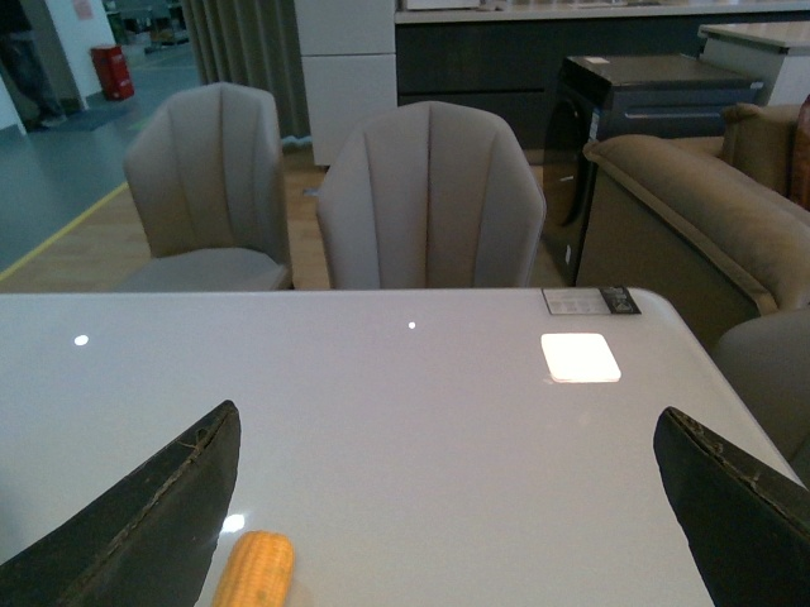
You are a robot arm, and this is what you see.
Q: distance gripper fingertips→the corn at (255, 569)? I need it in millimetres.
A: 355 mm
